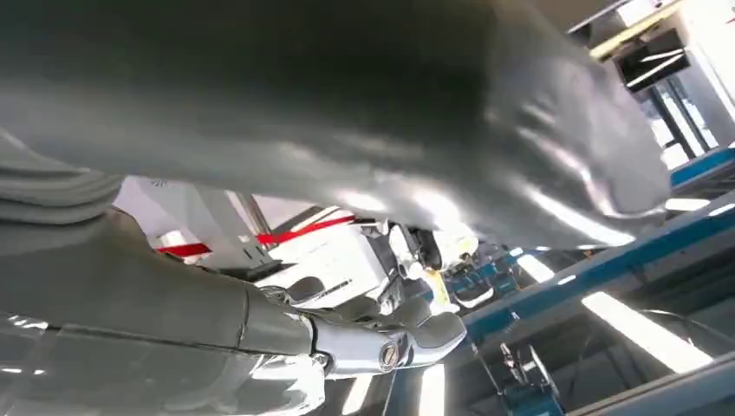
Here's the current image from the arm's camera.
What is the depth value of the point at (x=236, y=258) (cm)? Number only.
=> 123.4
